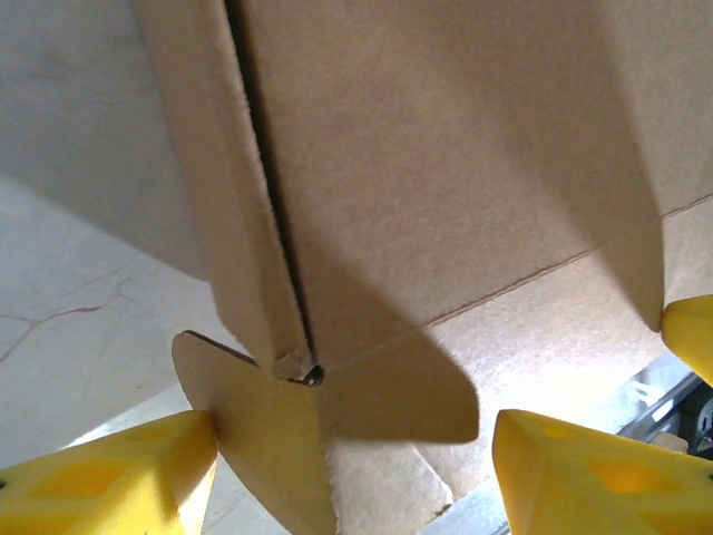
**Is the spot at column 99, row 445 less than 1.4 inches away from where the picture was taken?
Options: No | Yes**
No

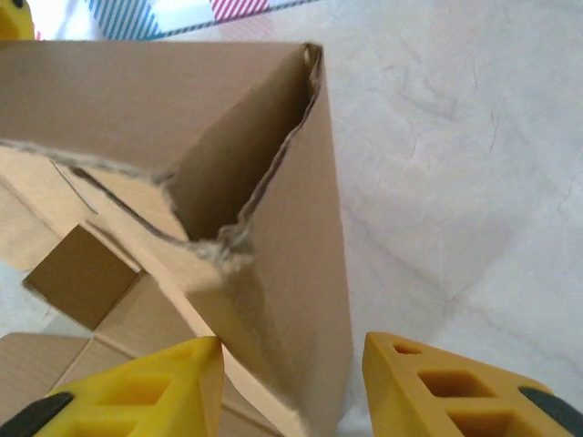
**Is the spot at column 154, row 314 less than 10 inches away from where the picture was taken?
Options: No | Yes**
Yes

